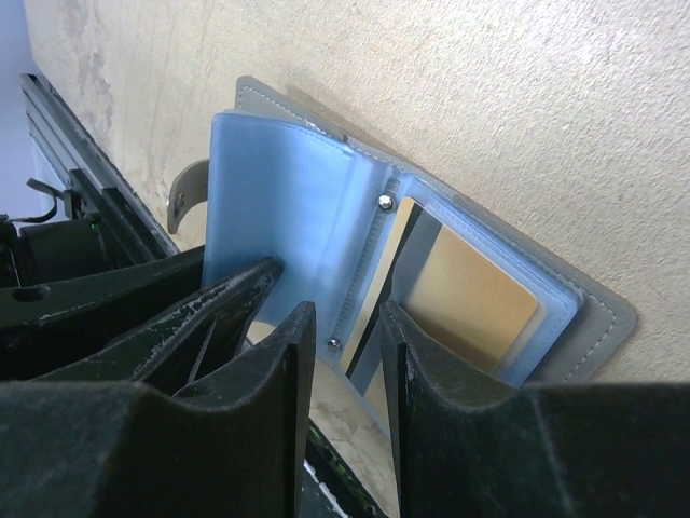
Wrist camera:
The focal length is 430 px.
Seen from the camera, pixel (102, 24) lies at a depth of 30.3 centimeters.
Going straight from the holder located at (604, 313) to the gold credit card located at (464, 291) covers 3.6 centimeters.
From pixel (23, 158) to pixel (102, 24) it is 36.8 centimeters.
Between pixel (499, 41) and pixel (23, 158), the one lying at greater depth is pixel (23, 158).
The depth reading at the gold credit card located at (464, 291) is 12.5 centimeters.
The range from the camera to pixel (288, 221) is 16.3 centimeters.
